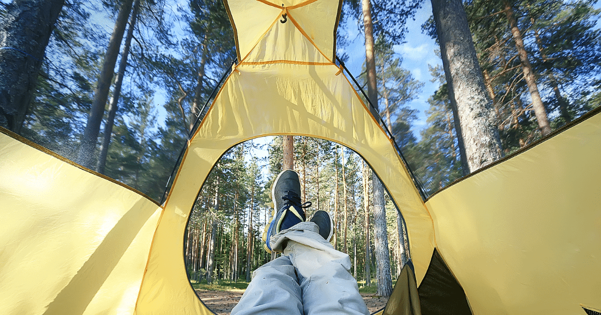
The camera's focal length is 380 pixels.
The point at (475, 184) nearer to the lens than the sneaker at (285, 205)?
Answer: yes
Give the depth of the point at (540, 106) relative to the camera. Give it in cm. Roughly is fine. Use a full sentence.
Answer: From where the picture was taken, the point at (540, 106) is about 84 centimetres away.
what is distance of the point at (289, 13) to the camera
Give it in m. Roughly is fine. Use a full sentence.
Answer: The camera is separated from the point at (289, 13) by 1.18 metres.
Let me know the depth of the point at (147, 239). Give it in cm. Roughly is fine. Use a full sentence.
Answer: Measured from the camera, the point at (147, 239) is 109 centimetres away.
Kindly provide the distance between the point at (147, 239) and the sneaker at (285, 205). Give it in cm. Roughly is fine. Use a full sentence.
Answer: A straight line from the point at (147, 239) to the sneaker at (285, 205) would be 41 centimetres long.
